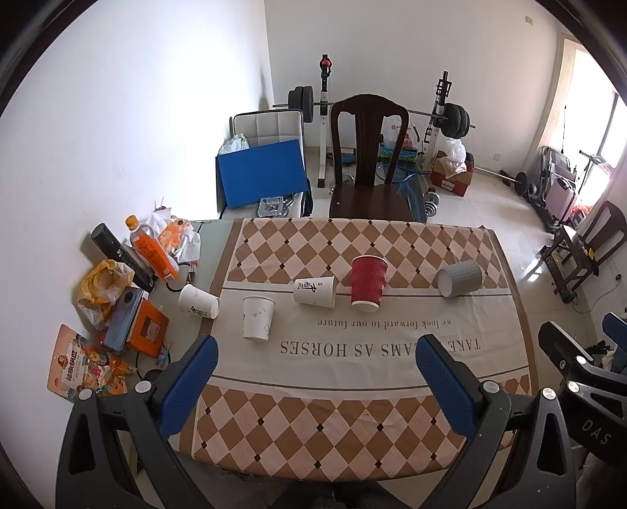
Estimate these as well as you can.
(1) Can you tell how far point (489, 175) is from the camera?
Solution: 2229 mm
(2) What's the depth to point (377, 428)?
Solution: 395 mm
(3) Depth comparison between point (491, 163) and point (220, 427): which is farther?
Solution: point (491, 163)
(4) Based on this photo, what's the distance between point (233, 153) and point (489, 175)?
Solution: 2852 mm
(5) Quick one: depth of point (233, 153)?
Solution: 1088 mm
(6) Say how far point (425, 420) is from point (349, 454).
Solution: 174 mm
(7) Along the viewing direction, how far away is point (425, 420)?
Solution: 392 mm
